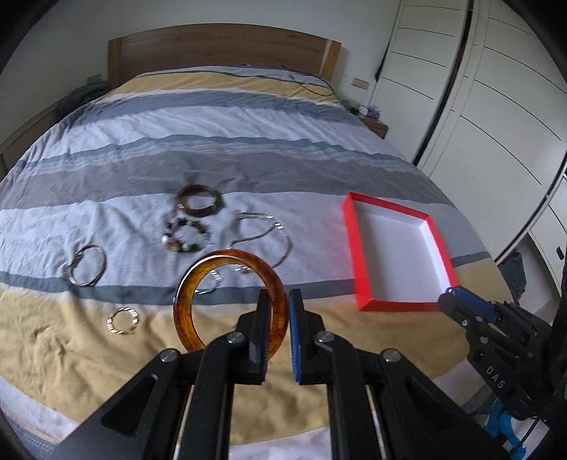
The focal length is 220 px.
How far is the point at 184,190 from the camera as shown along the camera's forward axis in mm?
350

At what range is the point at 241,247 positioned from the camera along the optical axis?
302mm

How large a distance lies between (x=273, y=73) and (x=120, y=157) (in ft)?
3.98

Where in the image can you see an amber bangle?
(198,283)

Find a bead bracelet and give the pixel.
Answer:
[184,241]

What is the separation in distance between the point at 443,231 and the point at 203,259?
0.53 m

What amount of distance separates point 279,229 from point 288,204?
0.06 metres

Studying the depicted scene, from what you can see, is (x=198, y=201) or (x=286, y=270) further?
(x=198, y=201)

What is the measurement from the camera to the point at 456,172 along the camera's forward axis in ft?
3.23

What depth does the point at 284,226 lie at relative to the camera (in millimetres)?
341

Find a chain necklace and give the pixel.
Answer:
[269,237]

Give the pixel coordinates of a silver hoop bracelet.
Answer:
(87,265)

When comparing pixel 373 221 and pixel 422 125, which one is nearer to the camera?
pixel 373 221

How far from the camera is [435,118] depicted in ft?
3.46

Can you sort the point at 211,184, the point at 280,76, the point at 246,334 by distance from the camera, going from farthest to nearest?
the point at 280,76 → the point at 211,184 → the point at 246,334

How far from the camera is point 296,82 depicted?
115.3 cm

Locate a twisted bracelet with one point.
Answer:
(122,320)

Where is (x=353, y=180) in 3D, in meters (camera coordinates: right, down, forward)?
(0.168, -0.131, 0.468)

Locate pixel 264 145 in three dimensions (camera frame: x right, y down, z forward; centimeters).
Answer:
(-4.1, -23.6, 52.1)

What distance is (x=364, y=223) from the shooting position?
380 millimetres

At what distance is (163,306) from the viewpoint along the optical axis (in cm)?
21.9

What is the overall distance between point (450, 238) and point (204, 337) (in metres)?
0.54

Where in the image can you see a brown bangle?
(200,202)
